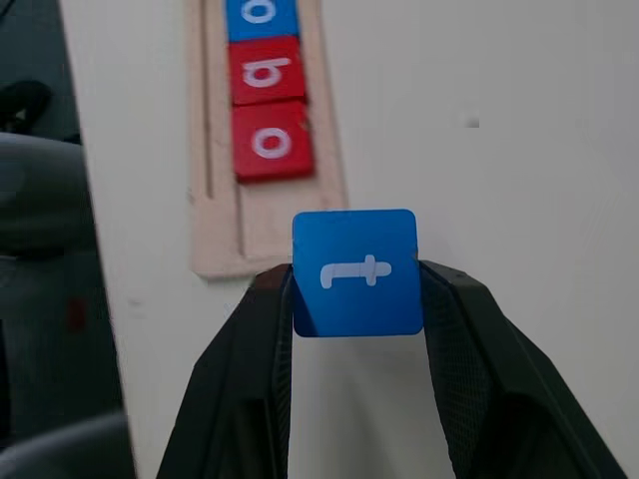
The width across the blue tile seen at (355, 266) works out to 3 centimeters.
